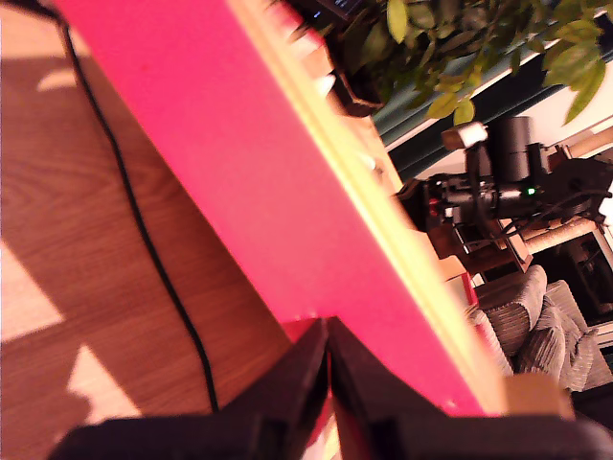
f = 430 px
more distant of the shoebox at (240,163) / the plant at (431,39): The plant.
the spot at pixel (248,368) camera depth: 36.8 centimeters.
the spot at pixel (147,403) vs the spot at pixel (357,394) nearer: The spot at pixel (357,394).
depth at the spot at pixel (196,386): 32.5 centimeters.
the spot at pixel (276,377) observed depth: 9.4 centimeters.
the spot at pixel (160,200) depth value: 36.8 centimeters.
